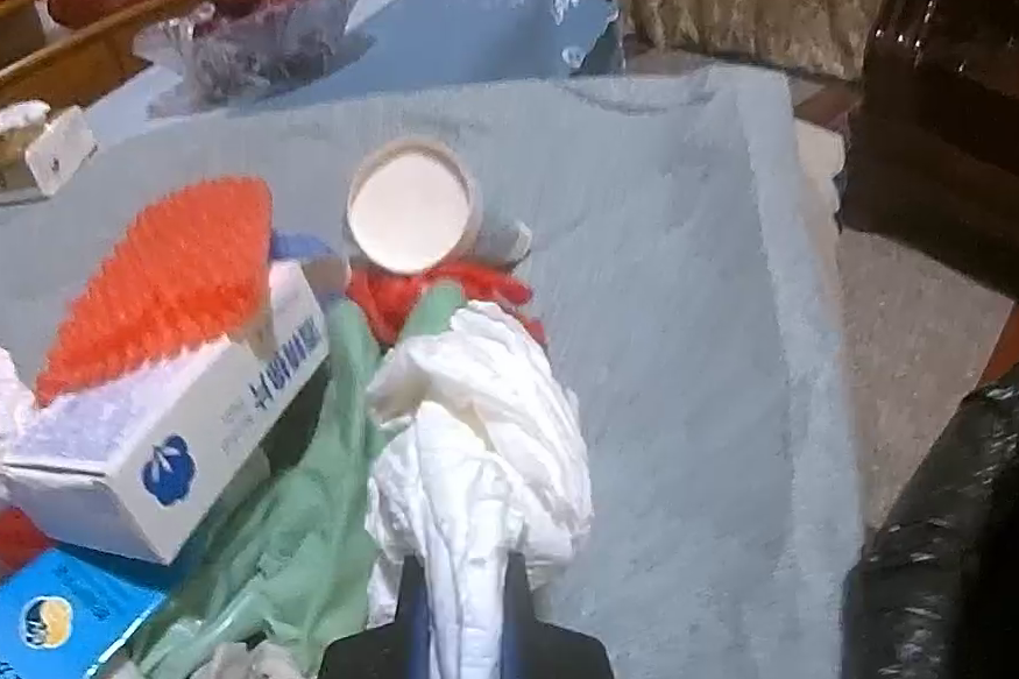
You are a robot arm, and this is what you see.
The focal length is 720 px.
1. Which would a lidar pulse from the camera bounce back from sooner: the white tissue wad or the paper cup?
The white tissue wad
2. With +z pointing forward from the camera, does the white tissue wad have the greater z coordinate compared with the paper cup?
No
